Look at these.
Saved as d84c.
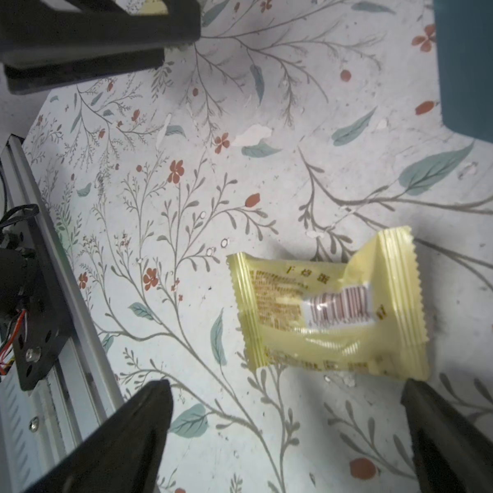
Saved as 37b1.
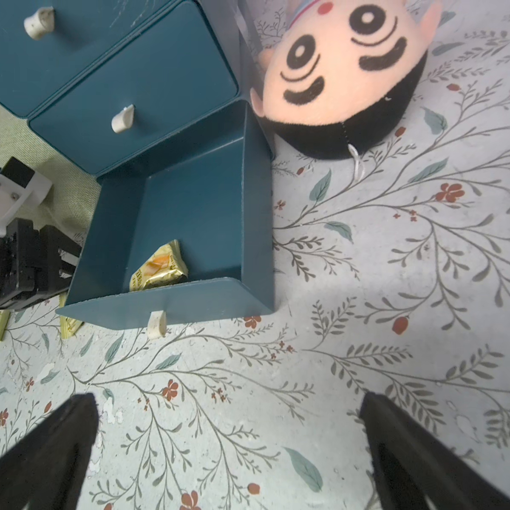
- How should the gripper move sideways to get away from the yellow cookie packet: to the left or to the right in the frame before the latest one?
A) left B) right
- A
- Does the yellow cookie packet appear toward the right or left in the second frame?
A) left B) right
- A
